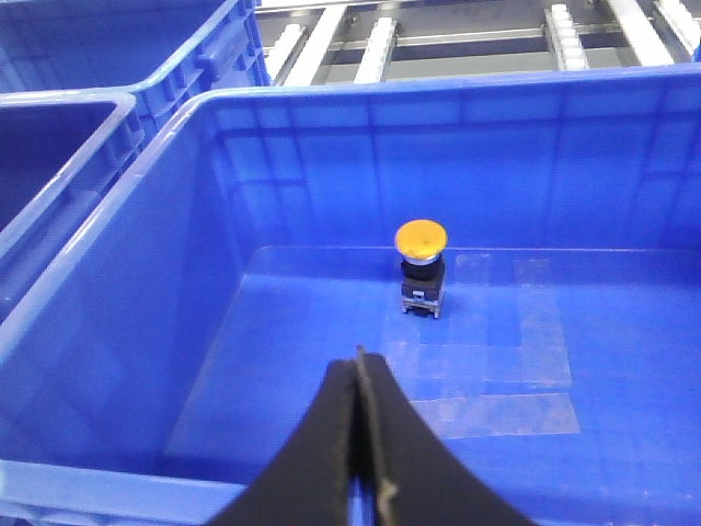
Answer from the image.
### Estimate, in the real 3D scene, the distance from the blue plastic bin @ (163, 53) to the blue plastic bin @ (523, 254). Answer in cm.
57.5 centimeters

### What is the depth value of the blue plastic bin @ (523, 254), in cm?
47.4 centimeters

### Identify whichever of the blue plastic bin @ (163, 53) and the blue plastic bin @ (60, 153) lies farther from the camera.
the blue plastic bin @ (163, 53)

